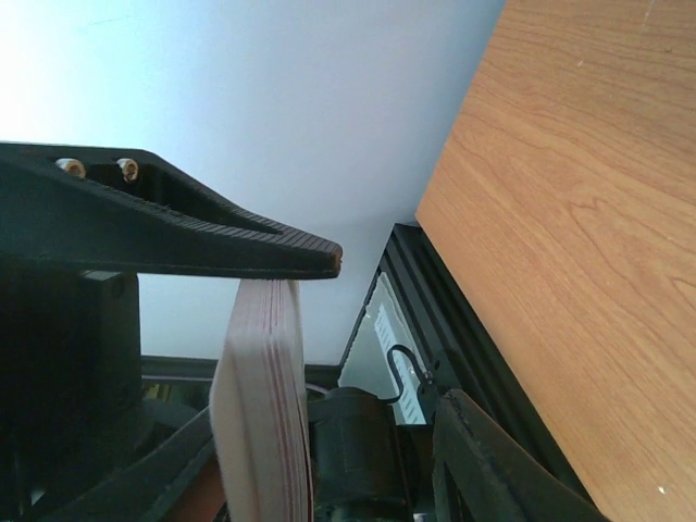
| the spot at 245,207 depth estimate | 0.509 m |
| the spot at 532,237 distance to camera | 0.310 m |
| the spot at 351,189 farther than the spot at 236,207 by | 0.395 m |
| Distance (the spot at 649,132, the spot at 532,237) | 0.100 m |
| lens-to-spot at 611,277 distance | 0.245 m |
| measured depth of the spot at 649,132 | 0.233 m |
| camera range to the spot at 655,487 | 0.207 m |
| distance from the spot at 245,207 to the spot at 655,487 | 0.444 m |
